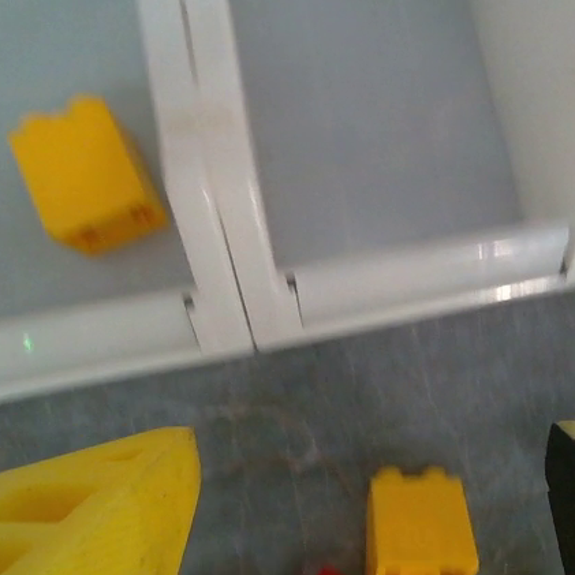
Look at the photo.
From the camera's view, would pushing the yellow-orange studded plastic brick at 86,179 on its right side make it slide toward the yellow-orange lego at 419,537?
no
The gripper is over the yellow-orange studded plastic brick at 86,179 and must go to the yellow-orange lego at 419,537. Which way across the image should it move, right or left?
right
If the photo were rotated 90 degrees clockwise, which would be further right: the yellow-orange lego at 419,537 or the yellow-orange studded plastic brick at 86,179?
the yellow-orange studded plastic brick
